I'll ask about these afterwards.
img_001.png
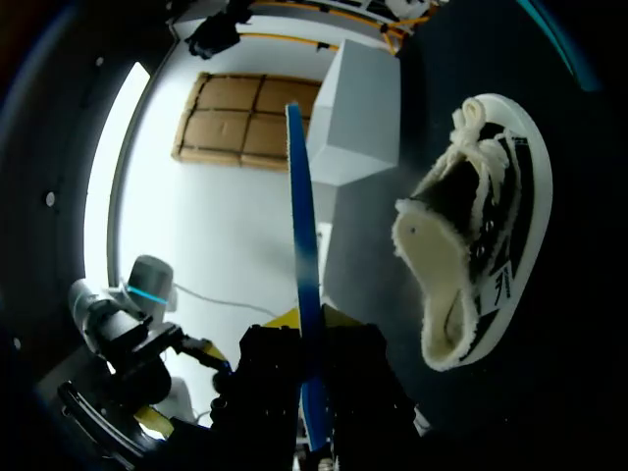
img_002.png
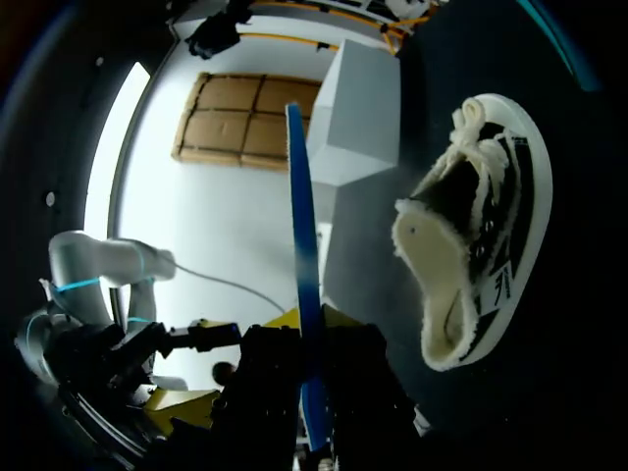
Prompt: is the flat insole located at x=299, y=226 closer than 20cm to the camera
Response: Yes.

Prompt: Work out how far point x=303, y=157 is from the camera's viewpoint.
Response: 9cm.

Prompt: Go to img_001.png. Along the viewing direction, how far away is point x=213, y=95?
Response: 125cm.

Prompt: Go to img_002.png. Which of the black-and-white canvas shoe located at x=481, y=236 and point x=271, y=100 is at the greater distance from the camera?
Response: Point x=271, y=100.

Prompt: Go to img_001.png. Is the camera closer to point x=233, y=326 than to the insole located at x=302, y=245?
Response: No.

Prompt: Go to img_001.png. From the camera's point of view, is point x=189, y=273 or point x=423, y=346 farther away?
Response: Point x=189, y=273.

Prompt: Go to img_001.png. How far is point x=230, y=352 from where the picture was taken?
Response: 147cm.

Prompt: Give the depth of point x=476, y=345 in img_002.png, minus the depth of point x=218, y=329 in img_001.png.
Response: -134cm.

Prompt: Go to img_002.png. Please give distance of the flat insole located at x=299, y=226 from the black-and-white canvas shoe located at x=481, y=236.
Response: 10cm.

